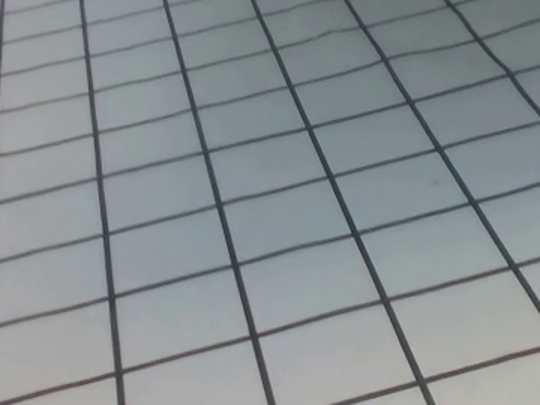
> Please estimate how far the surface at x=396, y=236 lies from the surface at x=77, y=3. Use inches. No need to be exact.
12 inches
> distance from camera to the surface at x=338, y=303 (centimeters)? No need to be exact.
32 centimeters
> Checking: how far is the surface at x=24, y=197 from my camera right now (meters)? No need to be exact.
0.41 meters
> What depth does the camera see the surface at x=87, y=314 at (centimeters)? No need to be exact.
34 centimeters
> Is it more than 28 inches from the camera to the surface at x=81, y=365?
no
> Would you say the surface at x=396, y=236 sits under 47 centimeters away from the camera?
yes
